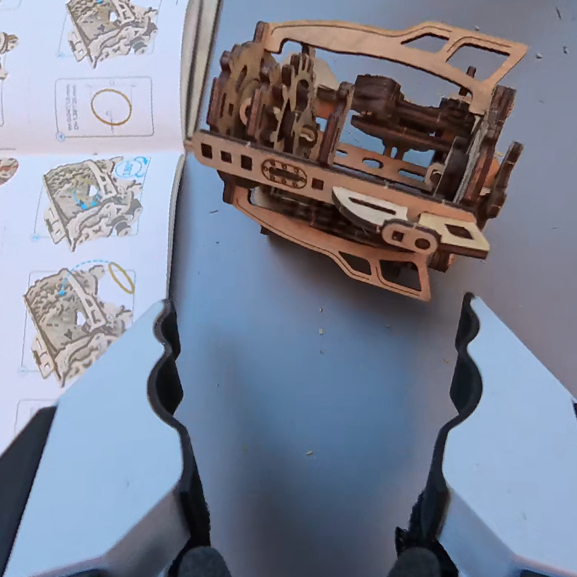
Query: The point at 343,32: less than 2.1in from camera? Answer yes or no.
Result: No
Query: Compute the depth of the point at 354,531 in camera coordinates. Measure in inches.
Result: 5.7in
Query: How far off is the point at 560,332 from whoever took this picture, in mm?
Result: 158mm
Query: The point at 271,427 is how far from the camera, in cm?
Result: 16.0cm
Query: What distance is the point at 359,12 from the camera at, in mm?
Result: 220mm
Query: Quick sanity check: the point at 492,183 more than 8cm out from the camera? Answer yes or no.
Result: Yes
